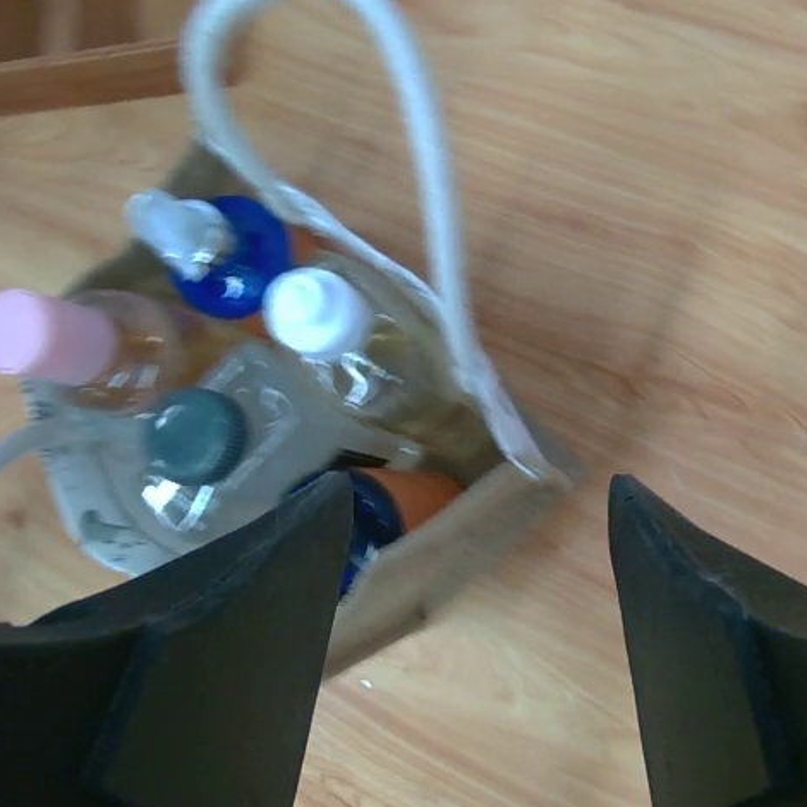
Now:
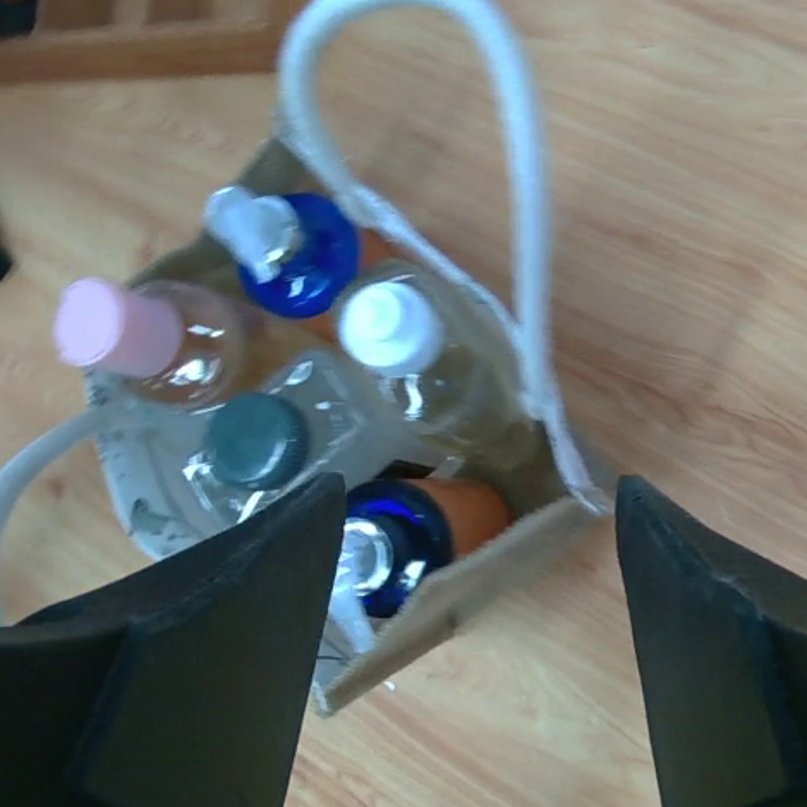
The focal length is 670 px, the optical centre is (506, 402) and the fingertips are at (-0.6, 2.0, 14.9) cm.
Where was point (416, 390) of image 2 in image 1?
[355, 379]
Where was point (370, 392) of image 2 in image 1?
[309, 383]
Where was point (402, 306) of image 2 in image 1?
[325, 289]
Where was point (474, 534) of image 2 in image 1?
[423, 515]
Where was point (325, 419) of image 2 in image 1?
[264, 412]
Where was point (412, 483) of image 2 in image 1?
[361, 471]
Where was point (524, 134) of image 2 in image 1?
[421, 111]
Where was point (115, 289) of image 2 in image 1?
[43, 299]
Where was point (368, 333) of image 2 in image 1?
[293, 318]
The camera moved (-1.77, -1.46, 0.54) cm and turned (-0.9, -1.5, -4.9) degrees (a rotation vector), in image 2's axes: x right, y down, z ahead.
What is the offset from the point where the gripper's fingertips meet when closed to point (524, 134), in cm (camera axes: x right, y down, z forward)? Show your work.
In image 1: (421, 111)
Lens distortion: small
Corrected for the turn = (421, 111) rotated by (0.9, 1.5, 4.9) degrees = (464, 94)
Disparity in x = 464 - 524 = -60 px
Pixels from centre = 464 - 506 = -42 px
Depth = (focal length * move right - pixels from centre * move ahead) / disparity = (670 * (-1.77) - (-42) * 0.54) / (-60) = (-1185.9 - (-22.68)) / (-60) = -1163.22 / (-60) = 19.4 cm
Right of the camera = (x - centre x) * depth / focal length = (524 - 506) * 19.4 / 670 = 0.5 cm
Down from the camera = (y - centre y) * depth / focal length = (134 - 402) * 19.4 / 670 = -7.8 cm
From the fingertips = (right, down, depth) - fingertips = (0.5, -7.8, 19.4) - (-0.6, 2.0, 14.9) = (1.1, -9.8, 4.5) cm
Would the fingertips close on that exact spot? no
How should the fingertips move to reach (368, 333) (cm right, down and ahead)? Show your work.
In image 1: (293, 318)
Lens distortion: small
Corrected for the turn = (293, 318) rotated by (0.9, 1.5, 4.9) degrees = (320, 291)
Disparity in x = 320 - 368 = -48 px
Pixels from centre = 320 - 506 = -186 px
Depth = (focal length * move right - pixels from centre * move ahead) / disparity = (670 * (-1.77) - (-186) * 0.54) / (-48) = (-1185.9 - (-100.44)) / (-48) = -1085.46 / (-48) = 22.6 cm
Right of the camera = (x - centre x) * depth / focal length = (368 - 506) * 22.6 / 670 = -4.7 cm
Down from the camera = (y - centre y) * depth / focal length = (333 - 402) * 22.6 / 670 = -2.3 cm
From the fingertips = (right, down, depth) - fingertips = (-4.7, -2.3, 22.6) - (-0.6, 2.0, 14.9) = (-4.1, -4.3, 7.7) cm
Would the fingertips close on that exact spot? no
